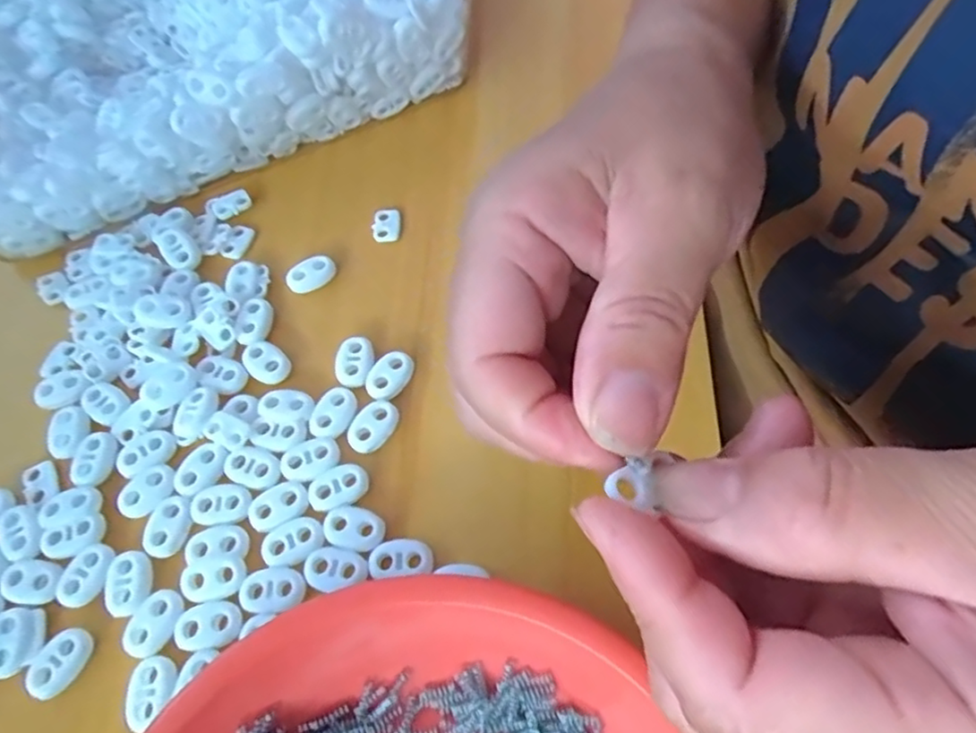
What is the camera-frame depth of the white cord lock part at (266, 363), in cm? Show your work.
Edges: (248, 345), (283, 380)
Actual span parallel to the image plane ≈ 2.1 cm
Span in pixels = sqrt((283 - 248)^2 + (380 - 345)^2) = 49 px
Focal length ≈ 630 px
Depth = focal length * actual span / span in pixels = 630 * 2.1 / 49 = 27.0 cm
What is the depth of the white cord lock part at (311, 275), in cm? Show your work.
Edges: (286, 285), (336, 264)
Actual span parallel to the image plane ≈ 2.4 cm
Span in pixels = sqrt((336 - 286)^2 + (285 - 264)^2) = 54 px
Depth = focal length * actual span / span in pixels = 630 * 2.4 / 54 = 28.0 cm
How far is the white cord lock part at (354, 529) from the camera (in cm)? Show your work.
Edges: (323, 529), (385, 529)
Actual span parallel to the image plane ≈ 2.2 cm
Span in pixels = 385 - 323 = 62 px
Depth = focal length * actual span / span in pixels = 630 * 2.2 / 62 = 22.4 cm
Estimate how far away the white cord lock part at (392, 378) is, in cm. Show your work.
Edges: (407, 354), (371, 397)
Actual span parallel to the image plane ≈ 2.3 cm
Span in pixels = sqrt((407 - 371)^2 + (397 - 354)^2) = 56 px
Depth = focal length * actual span / span in pixels = 630 * 2.3 / 56 = 25.9 cm
